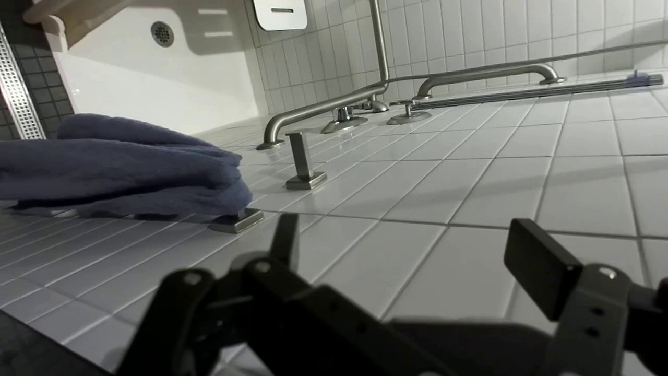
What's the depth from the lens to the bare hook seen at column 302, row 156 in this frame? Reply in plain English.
The camera sees the bare hook seen at column 302, row 156 at a depth of 552 millimetres.
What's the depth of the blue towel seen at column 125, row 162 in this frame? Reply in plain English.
The camera sees the blue towel seen at column 125, row 162 at a depth of 512 millimetres.
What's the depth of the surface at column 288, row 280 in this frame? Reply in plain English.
The camera sees the surface at column 288, row 280 at a depth of 107 millimetres.
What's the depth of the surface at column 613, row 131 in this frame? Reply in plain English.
The camera sees the surface at column 613, row 131 at a depth of 553 millimetres.
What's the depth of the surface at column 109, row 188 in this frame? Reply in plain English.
The camera sees the surface at column 109, row 188 at a depth of 552 millimetres.
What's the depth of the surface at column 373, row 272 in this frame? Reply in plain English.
The camera sees the surface at column 373, row 272 at a depth of 303 millimetres.
